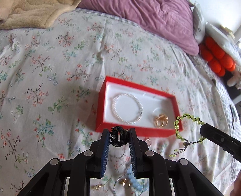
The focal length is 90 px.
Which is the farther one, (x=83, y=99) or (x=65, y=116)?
(x=83, y=99)

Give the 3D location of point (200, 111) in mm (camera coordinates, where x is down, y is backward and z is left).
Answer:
(51, -361, -323)

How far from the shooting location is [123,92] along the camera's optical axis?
22.7 centimetres

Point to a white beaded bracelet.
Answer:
(128, 108)

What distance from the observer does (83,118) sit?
0.201m

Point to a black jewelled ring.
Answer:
(118, 137)

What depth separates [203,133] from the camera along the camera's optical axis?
0.383 ft

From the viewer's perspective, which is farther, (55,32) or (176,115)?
(55,32)

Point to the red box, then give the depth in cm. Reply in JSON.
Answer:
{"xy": [102, 103], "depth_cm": 18.8}

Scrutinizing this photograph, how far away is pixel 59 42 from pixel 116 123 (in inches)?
11.78

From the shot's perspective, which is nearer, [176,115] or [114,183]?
[114,183]

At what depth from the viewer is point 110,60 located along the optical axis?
1.013 ft

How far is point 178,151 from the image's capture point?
0.235 meters

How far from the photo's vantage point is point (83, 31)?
0.977 feet

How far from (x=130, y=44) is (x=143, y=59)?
0.068 meters

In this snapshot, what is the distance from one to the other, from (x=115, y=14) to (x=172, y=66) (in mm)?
380

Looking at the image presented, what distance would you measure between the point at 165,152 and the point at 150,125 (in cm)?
8.9

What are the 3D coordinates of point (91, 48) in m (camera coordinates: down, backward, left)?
(-0.149, -0.302, 0.088)

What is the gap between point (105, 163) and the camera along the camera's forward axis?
0.077 m

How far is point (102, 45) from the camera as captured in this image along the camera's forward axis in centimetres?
31.0
